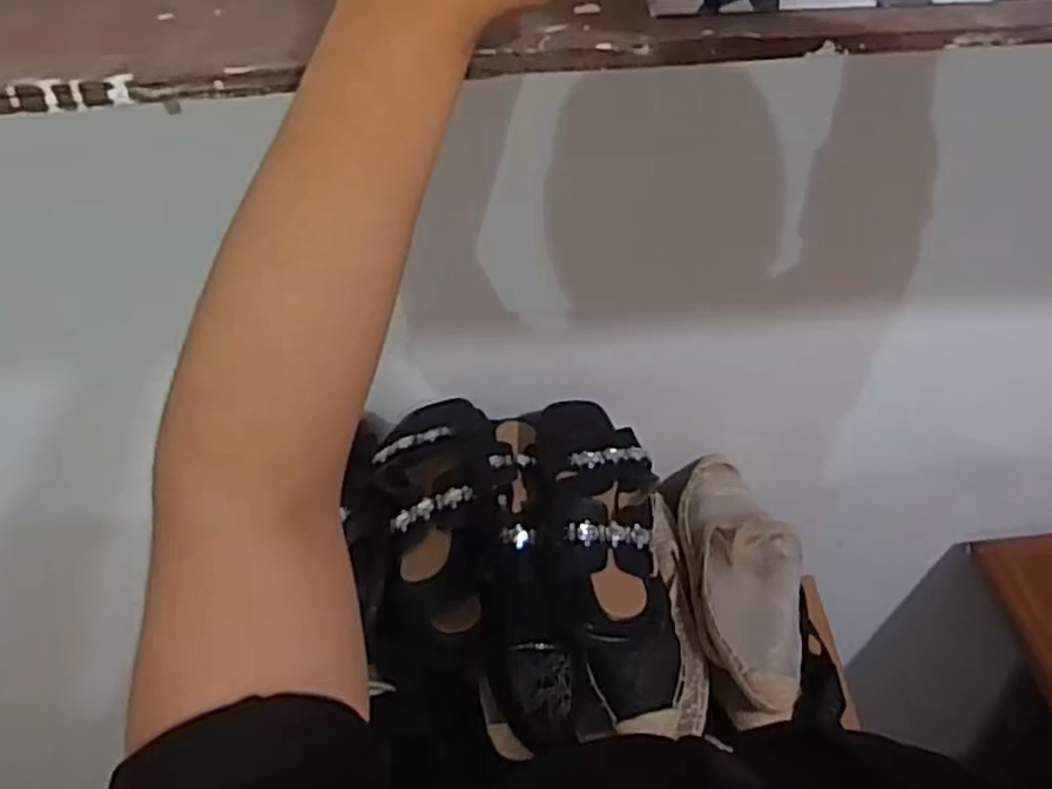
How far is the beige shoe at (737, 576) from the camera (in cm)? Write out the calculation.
Opposite edges: (720, 456), (770, 724)
Real span across the view ≈ 27.3 cm
Apparent span = √((770 − 720)² + (724 − 456)²) = 273 px
Focal length ≈ 780 px
Depth = focal length × real span / apparent span = 780 × 27.3 / 273 = 78.0 cm
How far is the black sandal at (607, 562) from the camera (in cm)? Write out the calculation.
Opposite edges: (581, 401), (627, 720)
Real span across the view ≈ 29.8 cm
Apparent span = √((627 − 581)² + (720 − 401)²) = 322 px
Depth = focal length × real span / apparent span = 780 × 29.8 / 322 = 72.2 cm
